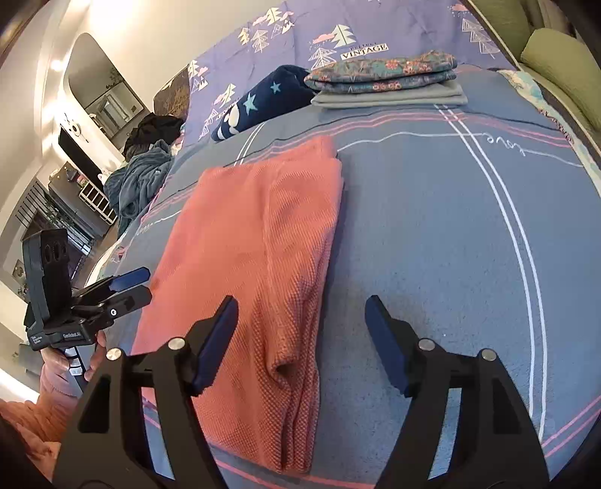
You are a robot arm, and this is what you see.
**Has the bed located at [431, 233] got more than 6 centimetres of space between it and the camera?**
Yes

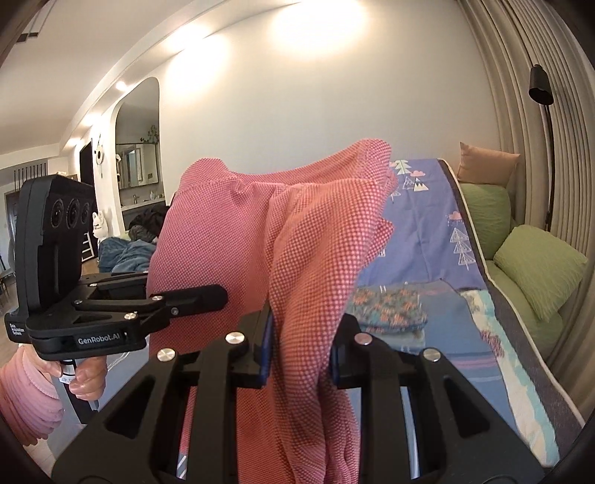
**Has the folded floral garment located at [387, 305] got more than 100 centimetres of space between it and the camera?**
No

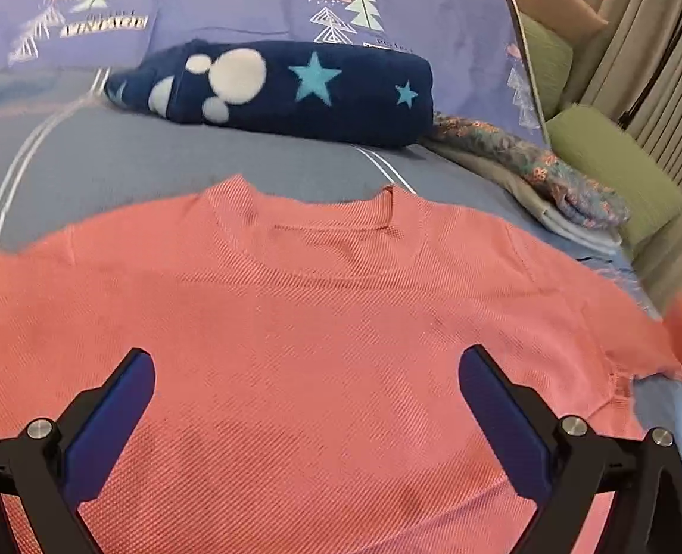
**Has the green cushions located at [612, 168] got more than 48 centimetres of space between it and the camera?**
Yes

